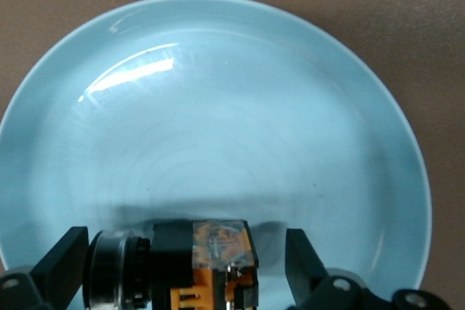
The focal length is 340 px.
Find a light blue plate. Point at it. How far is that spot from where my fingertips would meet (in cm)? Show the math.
Where the fingertips would meet: pixel (187, 246), depth ≈ 16.4 cm
Light blue plate: pixel (189, 107), depth ≈ 14.5 cm
Ahead = object depth - fingertip depth = 14.5 - 16.4 = -1.9 cm
Right of the fingertips ≈ 0.2 cm
Down from the fingertips ≈ -6.8 cm
Total distance = sqrt(ahead^2 + right^2 + down^2) = sqrt((-1.9)^2 + 0.2^2 + (-6.8)^2) = 7.1 cm
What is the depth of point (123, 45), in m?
0.139
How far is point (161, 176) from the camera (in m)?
0.153
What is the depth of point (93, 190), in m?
0.158
